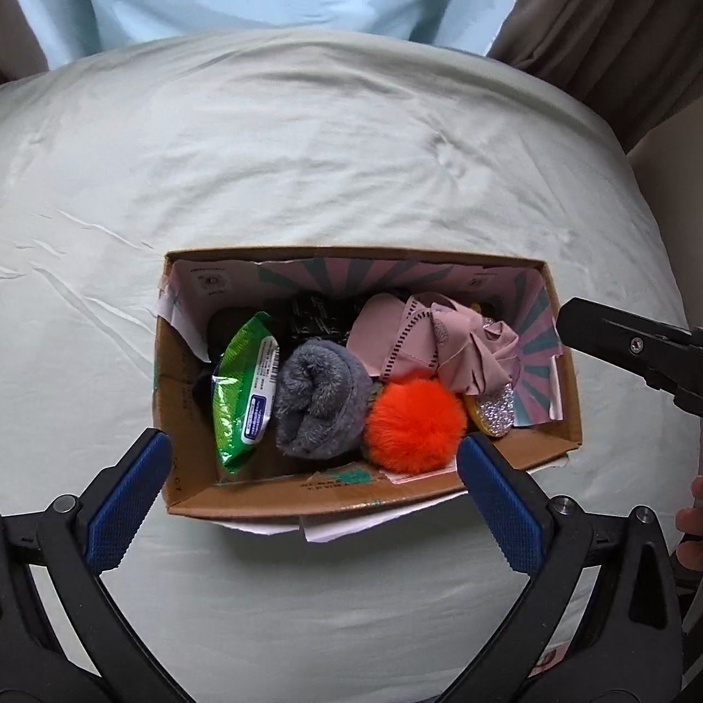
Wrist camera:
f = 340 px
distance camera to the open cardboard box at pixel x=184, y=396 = 8.9 in
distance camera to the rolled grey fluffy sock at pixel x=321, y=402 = 9.0 in
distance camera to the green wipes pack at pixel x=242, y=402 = 8.7 in
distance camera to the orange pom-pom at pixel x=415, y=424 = 8.5 in
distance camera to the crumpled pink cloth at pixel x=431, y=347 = 9.4 in
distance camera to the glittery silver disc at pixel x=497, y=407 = 9.9 in
